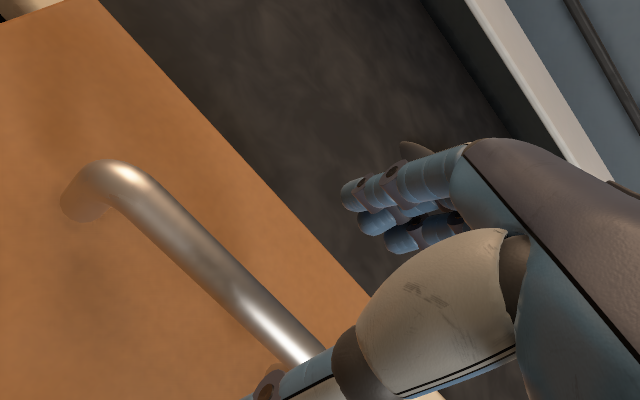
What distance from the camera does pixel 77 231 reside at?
0.506 ft

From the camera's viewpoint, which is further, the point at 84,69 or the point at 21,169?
the point at 84,69

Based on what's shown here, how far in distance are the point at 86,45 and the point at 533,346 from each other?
0.195 meters

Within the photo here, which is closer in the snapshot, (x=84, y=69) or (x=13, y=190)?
(x=13, y=190)

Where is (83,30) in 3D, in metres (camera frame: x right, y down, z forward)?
(-0.100, -0.072, 0.181)

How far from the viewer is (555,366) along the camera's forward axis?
0.061 meters

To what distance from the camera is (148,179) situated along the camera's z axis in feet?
0.410

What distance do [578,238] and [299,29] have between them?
0.402 m

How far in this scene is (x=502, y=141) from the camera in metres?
0.107

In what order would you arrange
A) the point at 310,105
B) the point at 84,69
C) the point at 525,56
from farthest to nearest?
the point at 525,56 → the point at 310,105 → the point at 84,69

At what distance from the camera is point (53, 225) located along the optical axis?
0.491 ft

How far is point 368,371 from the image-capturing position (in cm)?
8.8

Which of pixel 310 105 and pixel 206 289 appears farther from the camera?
pixel 310 105

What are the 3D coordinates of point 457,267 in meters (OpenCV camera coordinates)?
(0.025, 0.012, 0.077)

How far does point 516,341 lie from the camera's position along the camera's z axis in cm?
7.1

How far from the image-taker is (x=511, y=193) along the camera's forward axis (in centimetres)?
8.7

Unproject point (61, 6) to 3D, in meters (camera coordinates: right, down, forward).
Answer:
(-0.108, -0.081, 0.178)

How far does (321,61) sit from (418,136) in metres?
0.157

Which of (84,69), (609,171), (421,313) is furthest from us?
(609,171)

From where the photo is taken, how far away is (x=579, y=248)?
65mm

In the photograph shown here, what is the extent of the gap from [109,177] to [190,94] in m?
0.202

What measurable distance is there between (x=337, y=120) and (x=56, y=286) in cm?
31.0

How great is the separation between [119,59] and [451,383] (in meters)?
0.183
